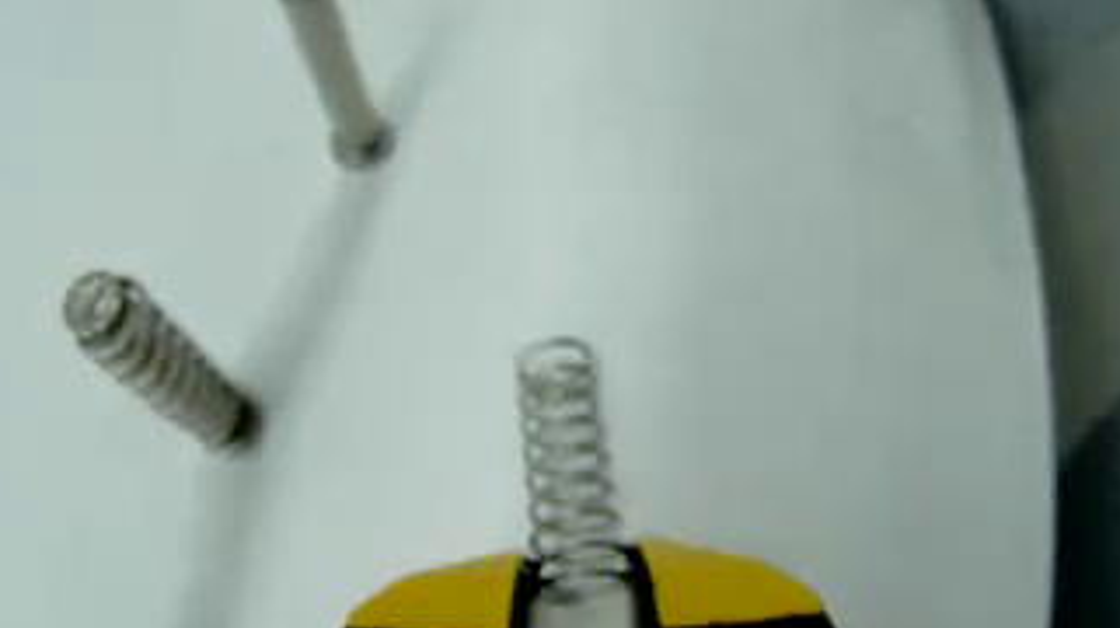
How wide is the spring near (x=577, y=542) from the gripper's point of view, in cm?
That'd be about 1.6 centimetres.

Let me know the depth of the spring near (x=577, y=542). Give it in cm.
Looks like 12.9 centimetres.

